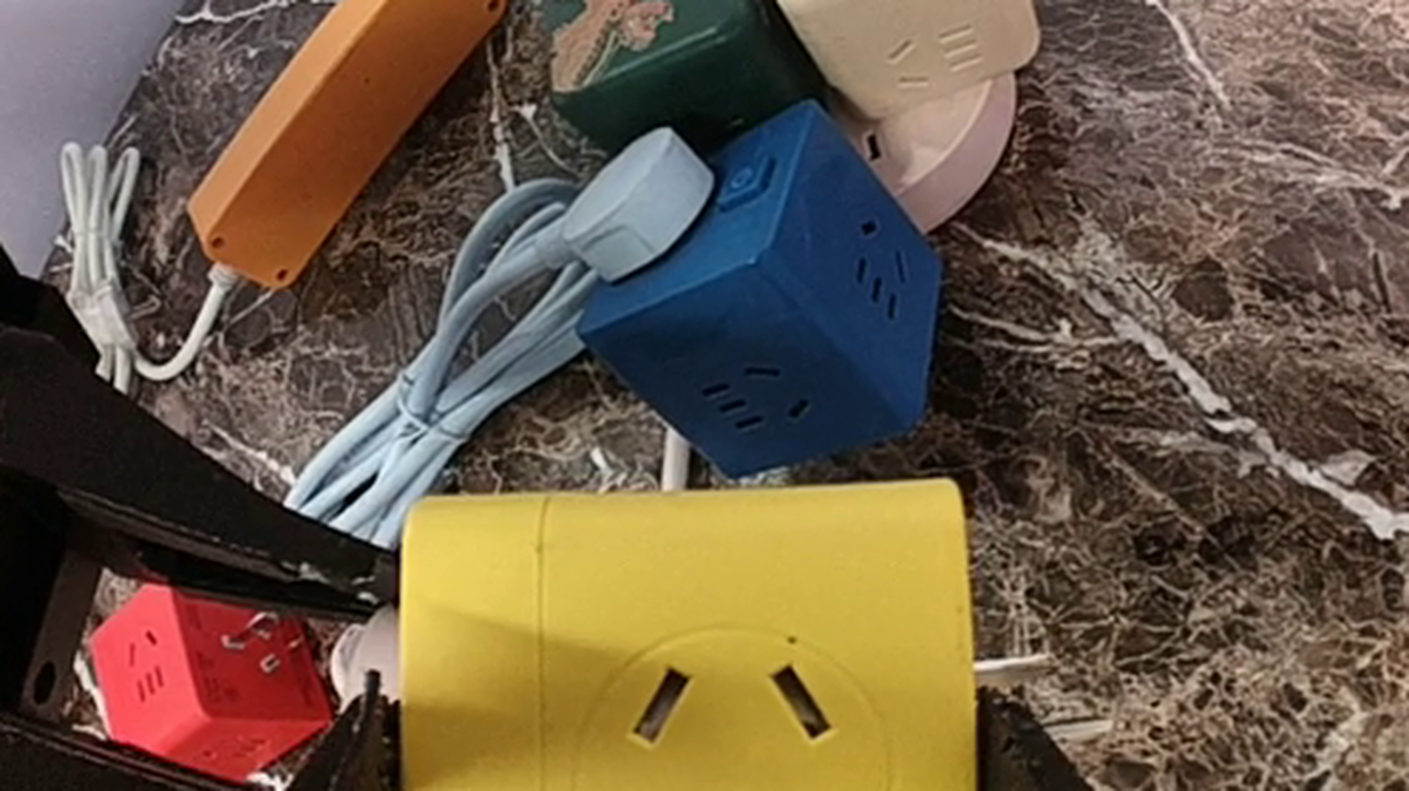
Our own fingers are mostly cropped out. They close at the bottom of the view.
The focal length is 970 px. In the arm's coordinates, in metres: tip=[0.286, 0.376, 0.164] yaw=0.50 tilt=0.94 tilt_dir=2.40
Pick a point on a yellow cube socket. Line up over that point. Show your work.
Yellow cube socket: pixel (690, 710)
Going straight down, the gripper lands at: (720, 758)
Offset right in the picture ≈ 0.001 m
Offset up in the picture ≈ 0.006 m
Picture right, in the arm's axes = (cos(yaw), sin(yaw)) = (cos(0.50), sin(0.50)) = (0.878, 0.479)
Picture up, in the arm's axes = (-sin(yaw), cos(yaw)) = (-0.479, 0.878)
Move = offset right × picture right + offset up × picture up = 0.001 × (0.878, 0.479) + 0.006 × (-0.479, 0.878) = (-0.002, 0.006) m
New position = tip + move = (0.286, 0.376) + (-0.002, 0.006) = (0.284, 0.382) m
Distance to move = √((-0.002)² + 0.006²) = 0.006 m
Already lined up (within 0.02 m)? 0.006 < 0.02, so yes
